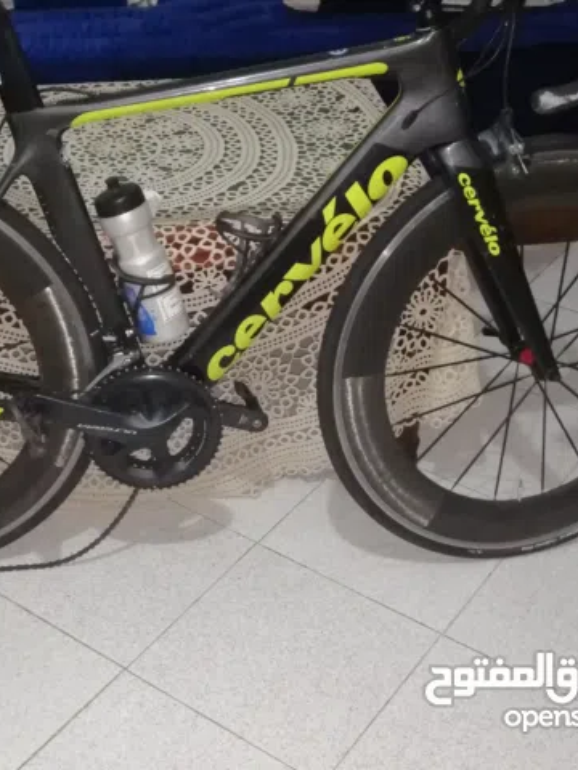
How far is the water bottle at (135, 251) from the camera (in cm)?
163.8
